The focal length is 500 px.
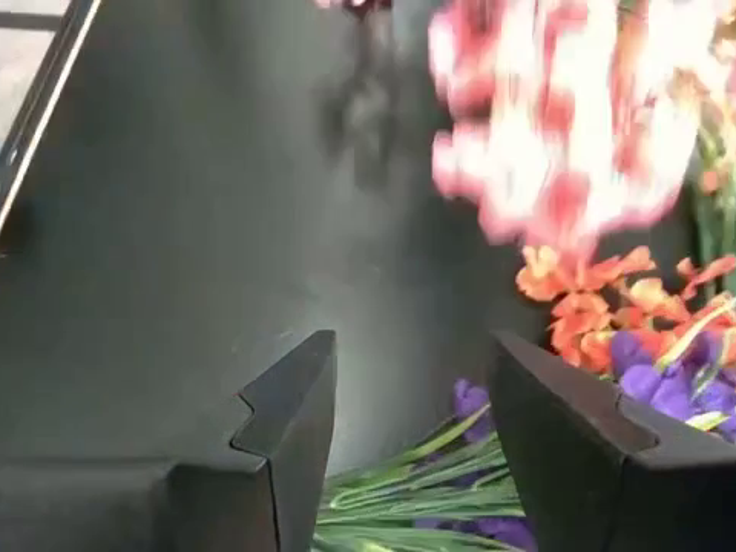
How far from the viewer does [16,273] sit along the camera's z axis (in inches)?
13.29

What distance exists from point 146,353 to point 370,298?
0.143m

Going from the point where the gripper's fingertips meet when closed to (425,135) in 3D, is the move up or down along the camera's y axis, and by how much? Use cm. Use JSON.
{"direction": "up", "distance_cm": 12.1}

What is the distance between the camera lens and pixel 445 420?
286 mm

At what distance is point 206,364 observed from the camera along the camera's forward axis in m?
0.307

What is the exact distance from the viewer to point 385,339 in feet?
1.008

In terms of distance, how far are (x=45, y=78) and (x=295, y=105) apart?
0.214 m

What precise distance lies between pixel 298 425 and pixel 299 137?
32.7 cm

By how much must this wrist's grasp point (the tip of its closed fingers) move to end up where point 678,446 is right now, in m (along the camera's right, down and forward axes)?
(0.025, 0.003, -0.050)

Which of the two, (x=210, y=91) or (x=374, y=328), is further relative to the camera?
(x=210, y=91)

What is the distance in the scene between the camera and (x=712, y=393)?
0.239 meters

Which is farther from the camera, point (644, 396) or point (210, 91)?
point (210, 91)

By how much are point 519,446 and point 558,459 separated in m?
0.015

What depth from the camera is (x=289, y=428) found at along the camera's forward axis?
6.6 cm

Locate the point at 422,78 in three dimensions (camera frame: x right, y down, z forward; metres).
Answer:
(0.043, -0.154, 0.387)

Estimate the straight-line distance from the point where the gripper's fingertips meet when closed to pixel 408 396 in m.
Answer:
0.192

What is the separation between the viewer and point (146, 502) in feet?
0.113

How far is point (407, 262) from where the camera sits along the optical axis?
0.326 metres

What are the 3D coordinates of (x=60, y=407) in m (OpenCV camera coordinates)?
(-0.184, 0.078, 0.300)

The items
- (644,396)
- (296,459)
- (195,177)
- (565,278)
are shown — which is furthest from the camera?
(195,177)

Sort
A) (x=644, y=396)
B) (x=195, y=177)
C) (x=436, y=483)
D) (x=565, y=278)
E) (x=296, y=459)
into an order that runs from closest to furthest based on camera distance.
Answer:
(x=296, y=459)
(x=644, y=396)
(x=436, y=483)
(x=565, y=278)
(x=195, y=177)

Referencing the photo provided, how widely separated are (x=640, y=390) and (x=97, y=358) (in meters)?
0.302

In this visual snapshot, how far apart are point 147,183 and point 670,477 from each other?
0.374 meters

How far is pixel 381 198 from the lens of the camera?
1.135 ft

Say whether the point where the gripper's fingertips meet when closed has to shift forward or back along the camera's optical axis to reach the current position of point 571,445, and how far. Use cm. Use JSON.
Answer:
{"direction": "back", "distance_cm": 3.9}

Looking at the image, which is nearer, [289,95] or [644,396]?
[644,396]

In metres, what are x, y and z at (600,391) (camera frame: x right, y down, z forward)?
(0.035, 0.017, 0.074)
